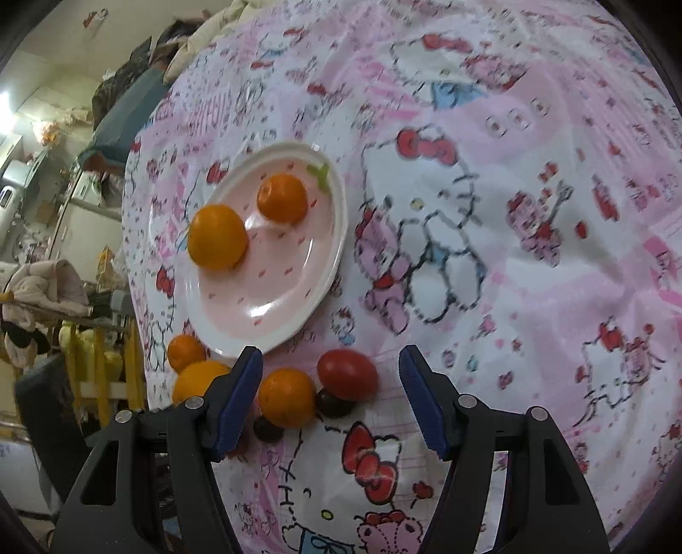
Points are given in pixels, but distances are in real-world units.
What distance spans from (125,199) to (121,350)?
1.688 m

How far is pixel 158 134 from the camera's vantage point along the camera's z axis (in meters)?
0.368

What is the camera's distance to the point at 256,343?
0.616 feet

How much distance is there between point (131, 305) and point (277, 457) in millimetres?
1894

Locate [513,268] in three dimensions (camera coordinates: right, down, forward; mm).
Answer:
(109, -9, 128)

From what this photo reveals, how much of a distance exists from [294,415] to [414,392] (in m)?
0.094

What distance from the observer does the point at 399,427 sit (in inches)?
5.32

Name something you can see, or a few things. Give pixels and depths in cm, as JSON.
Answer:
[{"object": "oval red tomato", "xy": [348, 374], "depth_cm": 14.2}, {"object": "small orange tangerine", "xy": [287, 397], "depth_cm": 15.4}]

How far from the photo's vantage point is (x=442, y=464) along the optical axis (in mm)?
105

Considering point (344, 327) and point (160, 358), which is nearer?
point (344, 327)

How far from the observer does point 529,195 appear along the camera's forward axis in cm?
12.3

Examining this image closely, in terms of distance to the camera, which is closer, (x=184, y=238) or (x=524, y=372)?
(x=524, y=372)

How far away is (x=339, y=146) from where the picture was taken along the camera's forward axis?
8.21 inches

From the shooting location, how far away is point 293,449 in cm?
17.0

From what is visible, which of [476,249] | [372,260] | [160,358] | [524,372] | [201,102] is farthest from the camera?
[201,102]

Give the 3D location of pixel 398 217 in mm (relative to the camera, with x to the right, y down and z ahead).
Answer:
(42, -41, 155)

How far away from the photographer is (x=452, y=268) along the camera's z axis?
5.46 inches

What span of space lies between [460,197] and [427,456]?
15.2 centimetres
